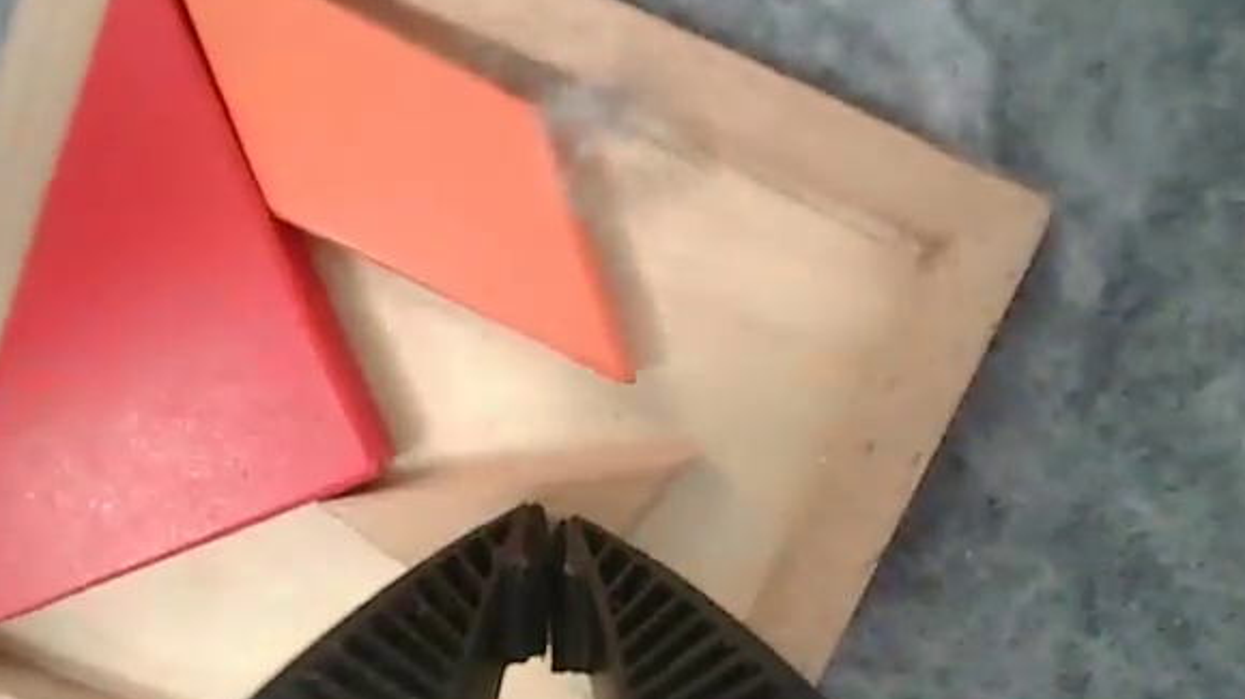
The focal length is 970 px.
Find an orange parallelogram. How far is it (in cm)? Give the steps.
Pixel: (398, 162)
Edge pixels: (347, 245), (441, 57)
Size in the image = sqrt((441 - 347)**2 + (245 - 57)**2) = 210 px
True size ~ 2.6 cm
Depth = focal length * true size / size in the image = 970 * 2.6 / 210 = 12.0 cm
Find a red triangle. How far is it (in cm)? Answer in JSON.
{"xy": [132, 347], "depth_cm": 12.5}
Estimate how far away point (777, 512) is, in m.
0.133
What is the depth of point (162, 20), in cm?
11.7
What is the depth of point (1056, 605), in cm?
13.7
